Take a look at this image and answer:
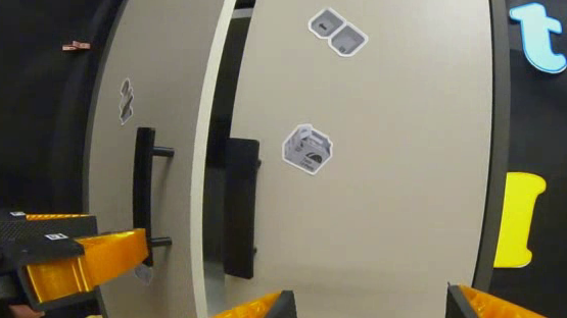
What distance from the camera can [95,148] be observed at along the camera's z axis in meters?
0.402

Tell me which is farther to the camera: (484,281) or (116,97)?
(116,97)

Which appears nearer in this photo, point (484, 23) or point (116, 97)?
point (484, 23)

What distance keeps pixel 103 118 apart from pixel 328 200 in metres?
0.324

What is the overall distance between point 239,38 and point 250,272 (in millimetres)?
266

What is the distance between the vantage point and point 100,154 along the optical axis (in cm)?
38.8

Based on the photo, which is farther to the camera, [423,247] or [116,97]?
[116,97]

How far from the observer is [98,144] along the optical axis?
396mm

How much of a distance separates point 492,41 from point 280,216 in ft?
0.921

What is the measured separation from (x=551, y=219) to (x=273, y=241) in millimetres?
804

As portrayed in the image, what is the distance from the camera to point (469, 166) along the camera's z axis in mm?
248

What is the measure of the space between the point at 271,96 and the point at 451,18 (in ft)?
0.643

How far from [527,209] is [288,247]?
0.729m

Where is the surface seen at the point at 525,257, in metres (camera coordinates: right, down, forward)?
(0.637, 0.324, 0.666)

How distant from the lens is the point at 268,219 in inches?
12.14

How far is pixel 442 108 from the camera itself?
25.7 cm

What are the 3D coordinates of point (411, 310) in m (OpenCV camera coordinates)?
(0.112, 0.167, 0.262)

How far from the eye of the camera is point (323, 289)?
0.290 metres

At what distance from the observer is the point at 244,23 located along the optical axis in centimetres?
32.7

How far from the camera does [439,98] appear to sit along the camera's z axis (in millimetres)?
258

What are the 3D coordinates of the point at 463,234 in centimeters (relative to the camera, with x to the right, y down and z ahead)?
(15.5, 8.0, 24.9)
